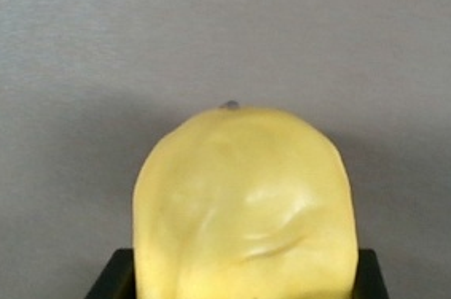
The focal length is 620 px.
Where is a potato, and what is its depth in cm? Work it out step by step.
Location: (239, 277)
Endpoints: (136, 277), (354, 281)
Size in the image = sqrt((354 - 136)^2 + (281 - 277)^2) = 218 px
Real size ≈ 4.9 cm
Depth = focal length * real size / size in the image = 620 * 4.9 / 218 = 13.9 cm
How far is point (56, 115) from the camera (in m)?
0.19
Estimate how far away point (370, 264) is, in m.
0.15
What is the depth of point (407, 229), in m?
0.20
